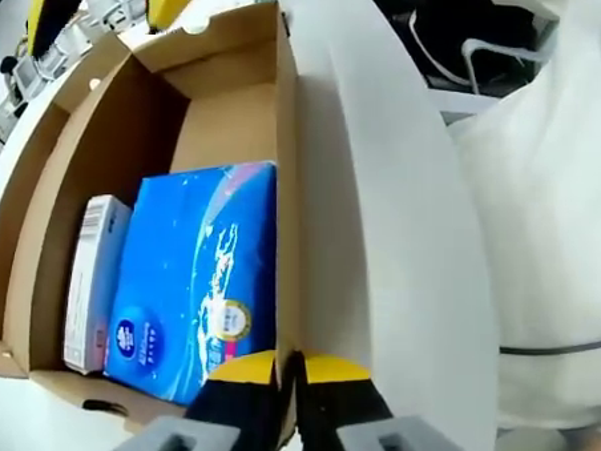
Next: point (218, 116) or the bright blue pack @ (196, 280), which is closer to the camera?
The bright blue pack @ (196, 280)
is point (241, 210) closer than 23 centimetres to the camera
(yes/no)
Yes
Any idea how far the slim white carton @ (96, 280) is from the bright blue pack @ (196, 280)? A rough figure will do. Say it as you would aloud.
Eight centimetres
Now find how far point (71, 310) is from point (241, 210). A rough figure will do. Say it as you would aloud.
Fourteen centimetres
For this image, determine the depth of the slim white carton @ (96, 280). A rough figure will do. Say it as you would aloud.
Fourteen centimetres
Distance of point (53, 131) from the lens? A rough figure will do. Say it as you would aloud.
Twenty-four centimetres
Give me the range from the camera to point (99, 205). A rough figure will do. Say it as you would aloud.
Sixteen centimetres
